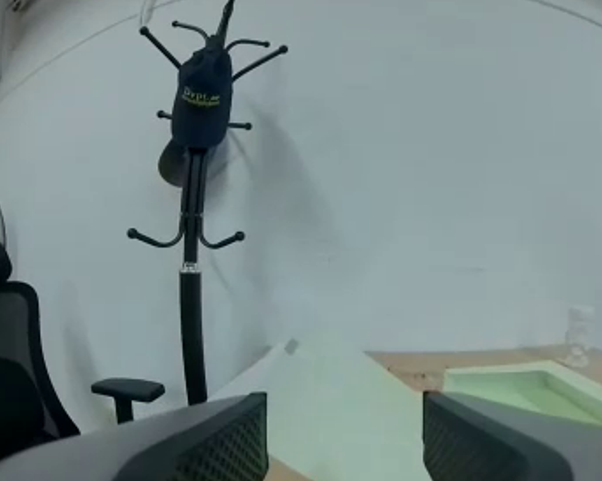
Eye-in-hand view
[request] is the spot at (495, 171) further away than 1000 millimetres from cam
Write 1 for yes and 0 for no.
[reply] 0
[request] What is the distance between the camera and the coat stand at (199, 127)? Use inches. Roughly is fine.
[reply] 22 inches.
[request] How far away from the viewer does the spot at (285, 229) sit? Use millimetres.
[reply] 737 millimetres.
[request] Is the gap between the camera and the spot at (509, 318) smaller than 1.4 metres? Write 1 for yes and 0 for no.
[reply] 1
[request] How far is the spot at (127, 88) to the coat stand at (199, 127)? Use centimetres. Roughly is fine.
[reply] 68 centimetres.
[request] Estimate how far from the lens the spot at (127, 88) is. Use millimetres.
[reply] 917 millimetres.
